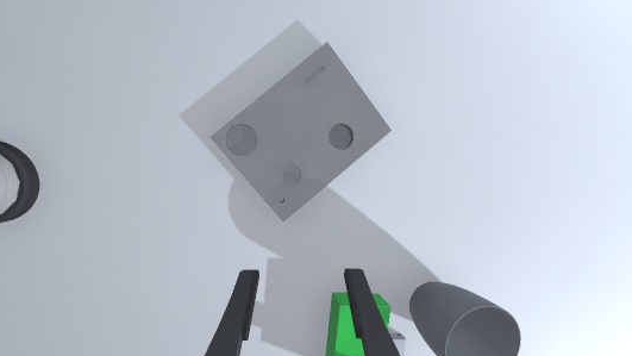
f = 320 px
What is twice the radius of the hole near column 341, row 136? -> 1.2 in
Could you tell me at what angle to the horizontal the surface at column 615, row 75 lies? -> 0°
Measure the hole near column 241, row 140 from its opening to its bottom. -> 0.3 in
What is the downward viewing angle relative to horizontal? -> 80°
